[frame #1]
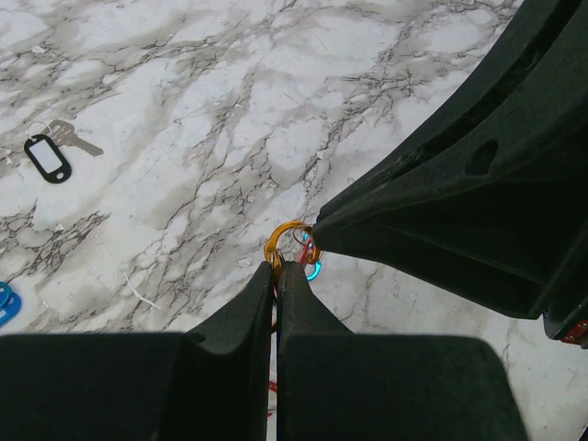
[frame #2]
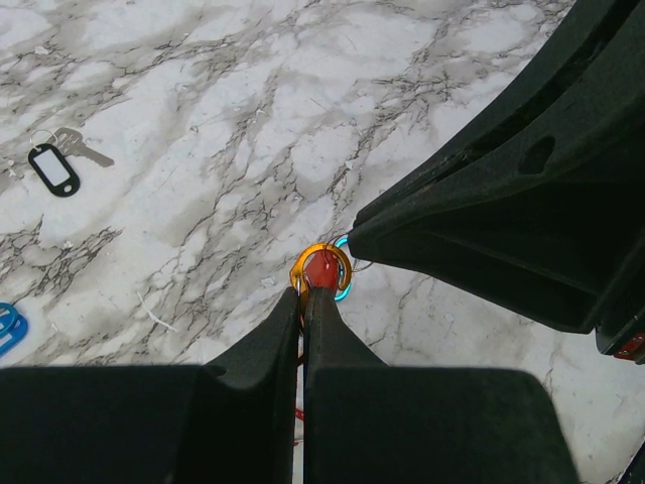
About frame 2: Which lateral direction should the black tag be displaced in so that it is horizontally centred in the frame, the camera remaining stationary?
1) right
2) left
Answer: 1
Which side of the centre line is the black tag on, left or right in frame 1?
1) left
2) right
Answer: 1
